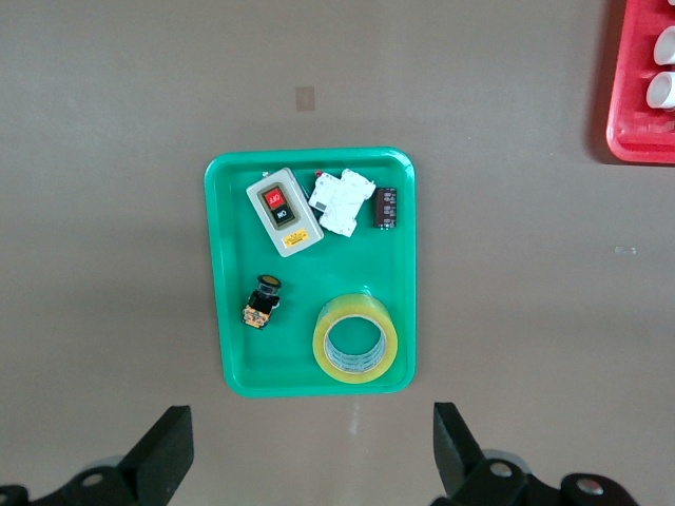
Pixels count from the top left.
hmm, the tape located at (362,368)... left of my hand or right?
Answer:
right
hmm, the green tray located at (268,363)... left of my hand or right?
Answer:
left
Determine if the end effector, advanced 29 inches along its pointing direction, would still be short of the tape located at (362,368).
Answer:
no
would 40 inches of forward travel leave the gripper short of the green tray located at (268,363)
Answer:
no
